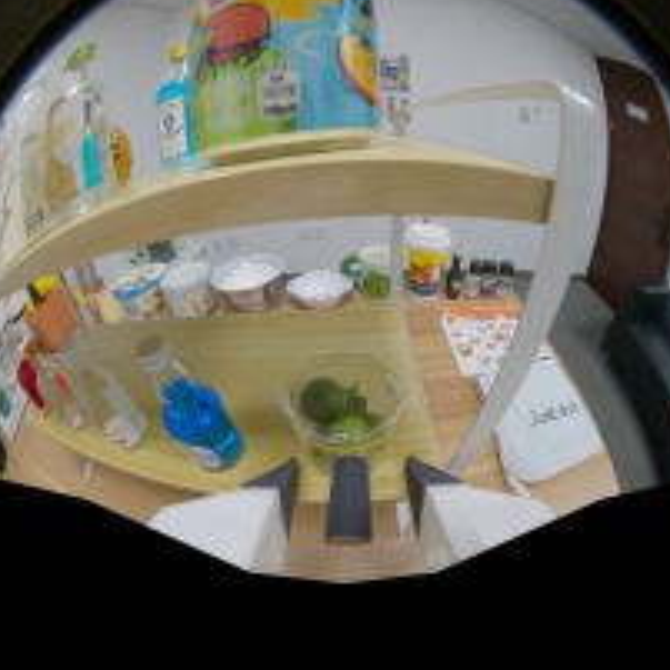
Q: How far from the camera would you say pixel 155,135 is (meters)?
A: 1.247 m
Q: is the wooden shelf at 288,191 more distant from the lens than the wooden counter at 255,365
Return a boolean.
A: False
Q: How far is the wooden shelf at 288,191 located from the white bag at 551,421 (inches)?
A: 17.0 in
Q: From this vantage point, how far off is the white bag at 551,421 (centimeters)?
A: 30.8 cm
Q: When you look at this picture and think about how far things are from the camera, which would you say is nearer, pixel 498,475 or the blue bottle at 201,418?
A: The blue bottle at 201,418
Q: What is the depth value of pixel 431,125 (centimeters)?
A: 137.8 cm
